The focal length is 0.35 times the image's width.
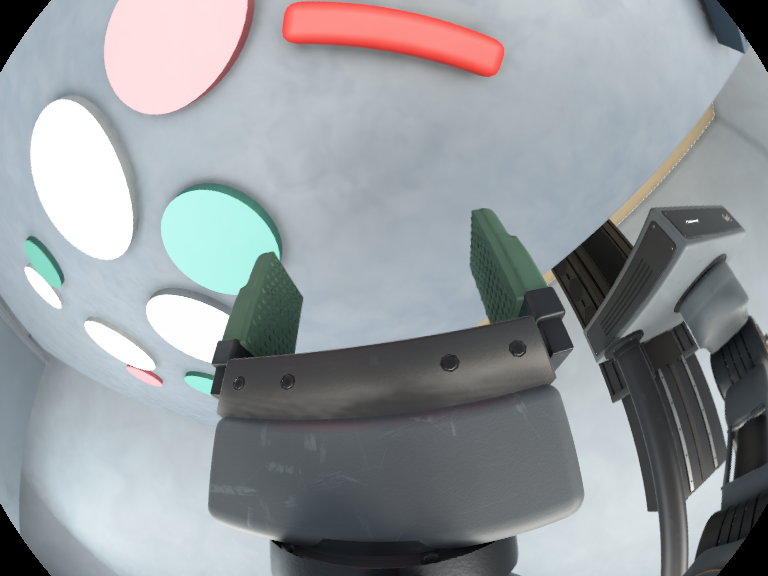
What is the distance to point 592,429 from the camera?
1000 millimetres

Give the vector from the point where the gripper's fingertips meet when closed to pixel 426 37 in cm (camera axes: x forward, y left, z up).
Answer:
(-4.2, -2.5, 10.9)

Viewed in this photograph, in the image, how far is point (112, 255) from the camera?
18.1 centimetres

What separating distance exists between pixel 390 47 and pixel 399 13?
2.0 centimetres

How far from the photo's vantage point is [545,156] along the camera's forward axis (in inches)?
6.30

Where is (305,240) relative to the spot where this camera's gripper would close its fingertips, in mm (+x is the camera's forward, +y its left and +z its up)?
(83, 62, 25)

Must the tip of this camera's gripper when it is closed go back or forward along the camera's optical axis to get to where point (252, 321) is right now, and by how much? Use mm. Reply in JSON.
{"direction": "back", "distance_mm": 35}

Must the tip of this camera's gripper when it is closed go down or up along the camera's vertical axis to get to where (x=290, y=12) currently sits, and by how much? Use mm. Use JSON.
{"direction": "up", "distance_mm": 119}

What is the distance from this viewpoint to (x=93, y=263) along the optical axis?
195mm

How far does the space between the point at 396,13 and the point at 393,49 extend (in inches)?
0.83

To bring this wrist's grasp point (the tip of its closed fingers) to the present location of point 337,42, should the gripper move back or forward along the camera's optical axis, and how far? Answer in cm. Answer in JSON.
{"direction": "back", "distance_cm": 3.9}

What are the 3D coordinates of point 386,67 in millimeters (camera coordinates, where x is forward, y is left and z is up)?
(118, -1, 129)

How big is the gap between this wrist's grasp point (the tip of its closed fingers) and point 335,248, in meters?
0.101

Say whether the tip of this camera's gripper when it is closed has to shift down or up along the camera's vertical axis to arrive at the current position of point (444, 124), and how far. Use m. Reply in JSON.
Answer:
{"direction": "up", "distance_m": 0.091}

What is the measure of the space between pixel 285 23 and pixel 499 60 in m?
0.113

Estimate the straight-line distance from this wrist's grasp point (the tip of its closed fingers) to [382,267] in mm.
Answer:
112

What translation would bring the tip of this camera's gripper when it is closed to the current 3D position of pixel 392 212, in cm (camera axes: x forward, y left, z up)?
(6.8, -1.0, 4.3)

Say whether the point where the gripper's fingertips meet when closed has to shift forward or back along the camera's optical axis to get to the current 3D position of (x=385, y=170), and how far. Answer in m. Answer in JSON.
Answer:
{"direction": "forward", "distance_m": 0.041}

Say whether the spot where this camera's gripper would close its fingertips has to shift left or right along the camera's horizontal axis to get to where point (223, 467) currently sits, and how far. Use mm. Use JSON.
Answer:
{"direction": "left", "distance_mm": 39}

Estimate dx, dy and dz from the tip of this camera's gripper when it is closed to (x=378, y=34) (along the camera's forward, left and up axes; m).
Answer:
(-0.043, -0.001, 0.109)
